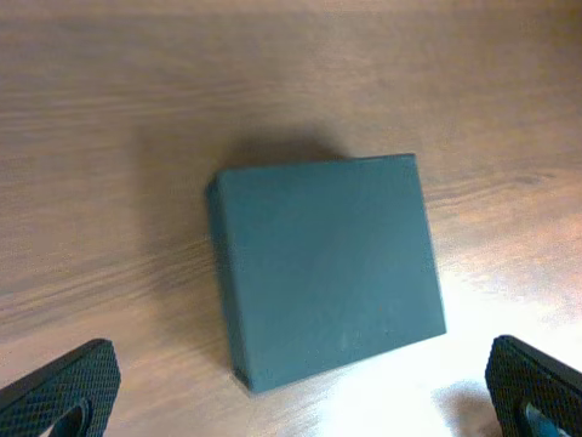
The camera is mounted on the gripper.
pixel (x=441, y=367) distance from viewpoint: 47.4 cm
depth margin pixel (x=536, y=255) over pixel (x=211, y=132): 14.0 cm
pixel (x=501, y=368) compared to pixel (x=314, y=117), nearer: Pixel (x=501, y=368)
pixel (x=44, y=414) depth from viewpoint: 7.1 cm
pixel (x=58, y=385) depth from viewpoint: 7.5 cm
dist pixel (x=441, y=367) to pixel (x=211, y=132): 38.6 cm
